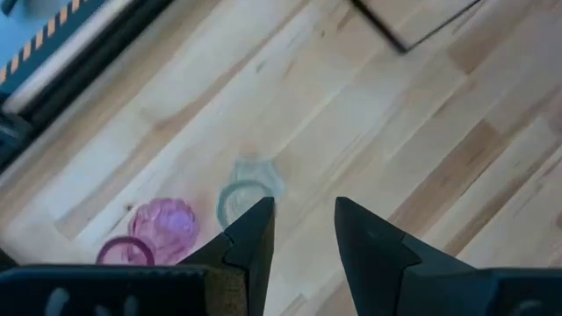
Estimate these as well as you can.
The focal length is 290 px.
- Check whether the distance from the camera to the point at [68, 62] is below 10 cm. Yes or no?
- no
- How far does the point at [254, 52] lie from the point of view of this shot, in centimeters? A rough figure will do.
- The point at [254, 52] is at a depth of 29 cm.
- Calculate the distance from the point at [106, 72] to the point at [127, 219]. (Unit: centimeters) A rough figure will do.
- The real-world distance between the point at [106, 72] and the point at [127, 219] is approximately 15 cm.
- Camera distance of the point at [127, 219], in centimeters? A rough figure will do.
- From the lens, the point at [127, 219] is about 29 cm away.
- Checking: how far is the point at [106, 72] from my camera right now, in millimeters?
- Along the camera's viewing axis, the point at [106, 72] is 284 mm out.
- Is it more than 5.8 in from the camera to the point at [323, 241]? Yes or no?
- yes
